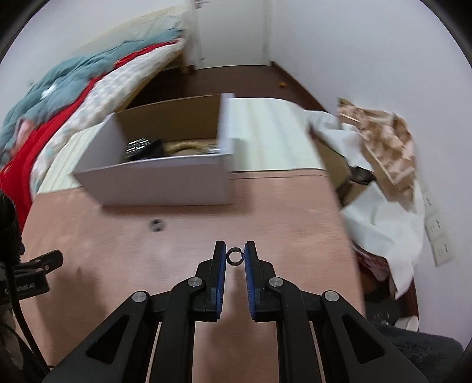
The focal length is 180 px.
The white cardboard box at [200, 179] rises 7.1cm from the table.
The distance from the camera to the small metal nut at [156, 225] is 18.1cm.
